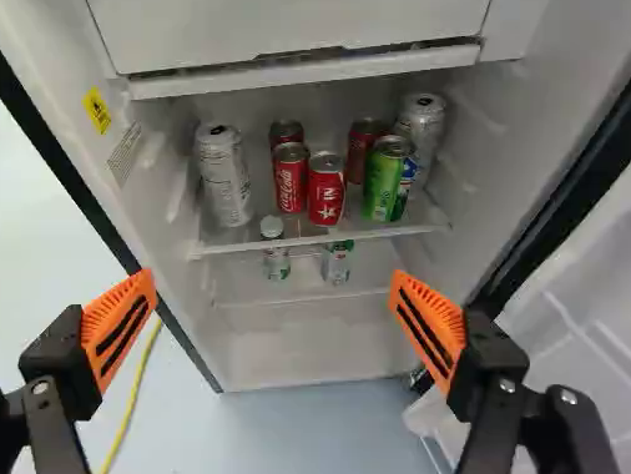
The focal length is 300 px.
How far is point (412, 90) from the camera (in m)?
0.50
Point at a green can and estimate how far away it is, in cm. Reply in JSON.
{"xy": [389, 152], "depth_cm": 38.6}
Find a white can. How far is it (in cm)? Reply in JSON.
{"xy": [220, 155], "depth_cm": 38.2}
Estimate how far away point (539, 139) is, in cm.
27.9
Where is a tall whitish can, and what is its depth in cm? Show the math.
Position in the image: (423, 117)
Edges: (394, 130), (437, 146)
Apparent size = √((437 - 394)² + (146 - 130)²) = 46 px
Physical size ≈ 6.3 cm
Depth = focal length · physical size / apparent size = 300 · 6.3 / 46 = 41.1 cm
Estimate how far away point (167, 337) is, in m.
0.76
